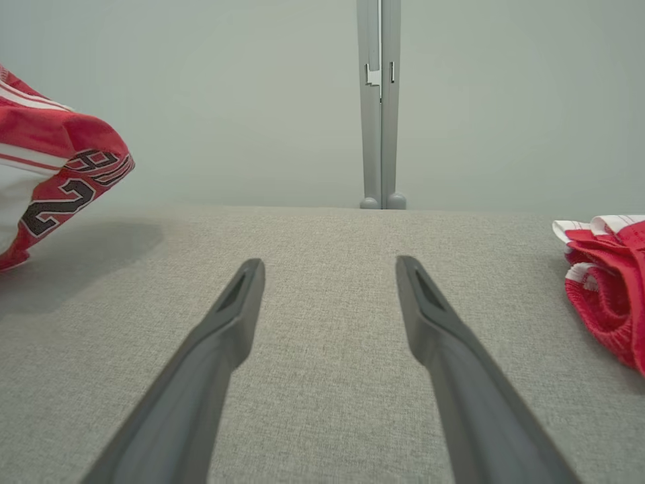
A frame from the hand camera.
1. Tell me the distance from the viewpoint to the spot at pixel (422, 83).
586 mm
2. Which is farther away in this picture, the spot at pixel (31, 105) or the spot at pixel (462, 65)?
the spot at pixel (462, 65)
3. Not the pixel distance, the real one: how far is the spot at pixel (622, 269) from the spot at pixel (540, 198)?
524 mm
